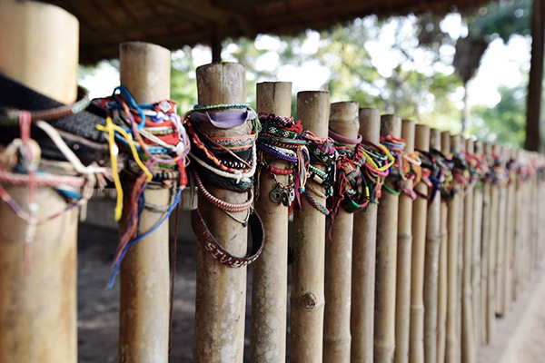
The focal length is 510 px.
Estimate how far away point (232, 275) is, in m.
0.559
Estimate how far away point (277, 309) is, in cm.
63.8
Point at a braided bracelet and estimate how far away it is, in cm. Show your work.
Location: (222, 202)
Opposite edges: (197, 186), (247, 208)
Span in pixels = √((247 − 197)² + (208 − 186)²) = 55 px
Actual span ≈ 5.8 cm
Depth = focal length × actual span ÷ span in pixels = 510 × 5.8 ÷ 55 = 53.8 cm
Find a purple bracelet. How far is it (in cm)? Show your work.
Location: (223, 118)
Opposite edges: (191, 117), (254, 117)
Span in pixels = 254 − 191 = 63 px
Actual span ≈ 6.6 cm
Depth = focal length × actual span ÷ span in pixels = 510 × 6.6 ÷ 63 = 53.4 cm
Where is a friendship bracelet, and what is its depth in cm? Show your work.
Location: (218, 247)
Opposite edges: (194, 232), (262, 248)
Span in pixels = √((262 − 194)² + (248 − 232)²) = 70 px
Actual span ≈ 7.5 cm
Depth = focal length × actual span ÷ span in pixels = 510 × 7.5 ÷ 70 = 54.6 cm
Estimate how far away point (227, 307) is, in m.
0.560
